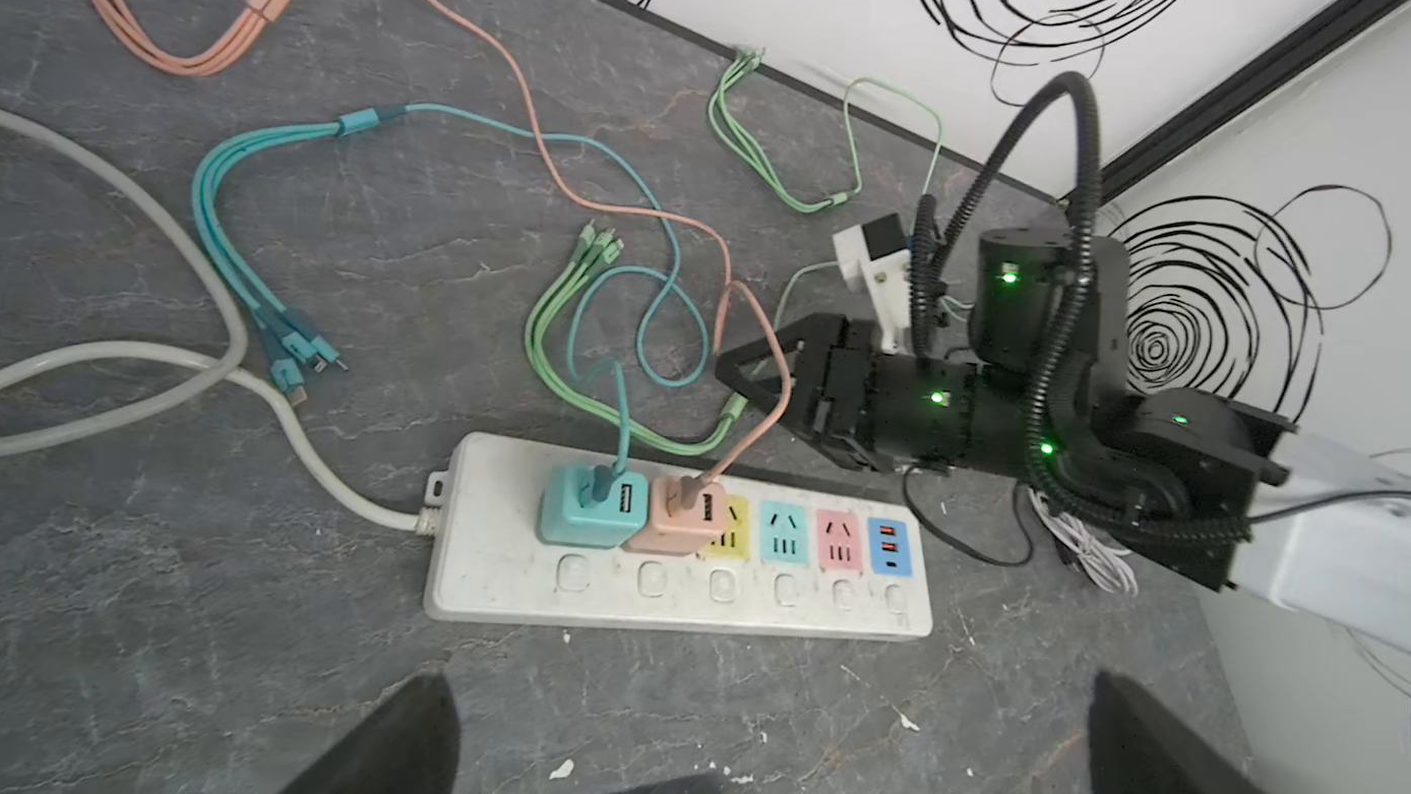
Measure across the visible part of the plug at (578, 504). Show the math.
Actual size ≈ 4.7 cm
Edge pixels: (542, 502), (645, 509)
Size in the image = √((645 − 542)² + (509 − 502)²) = 103 px
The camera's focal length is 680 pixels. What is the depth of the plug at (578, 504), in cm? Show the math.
Distance from the camera = focal length × actual size / size in the image = 680 × 4.7 / 103 = 31.0 cm
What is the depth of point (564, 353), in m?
0.41
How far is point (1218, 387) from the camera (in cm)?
75.6
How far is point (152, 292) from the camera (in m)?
0.32
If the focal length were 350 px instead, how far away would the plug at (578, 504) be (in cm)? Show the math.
Distance from the camera = focal length × actual size / size in the image = 350 × 4.7 / 103 = 16.0 cm
